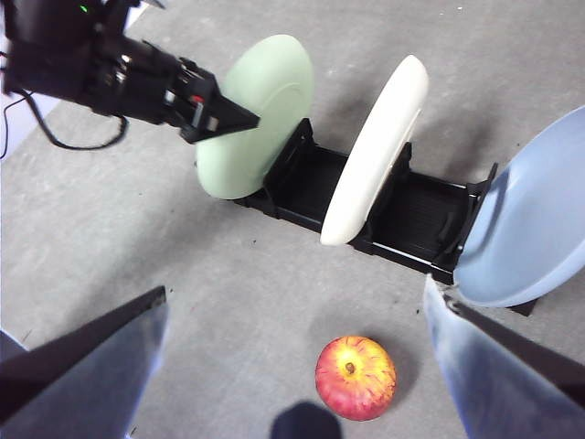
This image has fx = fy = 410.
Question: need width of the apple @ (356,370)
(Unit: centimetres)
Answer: 7.0 centimetres

